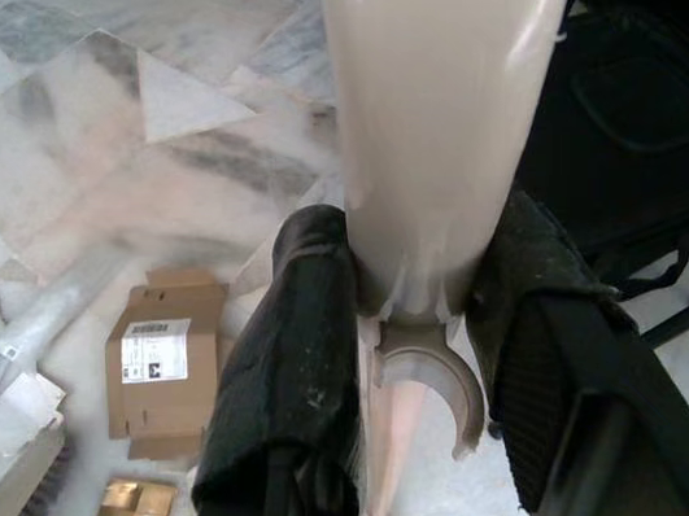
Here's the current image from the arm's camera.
The surface at (x=264, y=70) is more remote from the camera than the surface at (x=33, y=454) by 39 centimeters.
Of the surface at (x=240, y=256) and the surface at (x=443, y=213), the camera is closer to the surface at (x=443, y=213).
From the look of it, the surface at (x=22, y=433) is 70 centimeters from the camera.
Relative to the camera, the surface at (x=301, y=3) sits at a depth of 112 centimeters.
From the viewpoint of this photo, the surface at (x=62, y=300) is 79 centimeters away.
The Euclidean distance from the surface at (x=301, y=3) to the surface at (x=33, y=454) measures 98 centimeters.
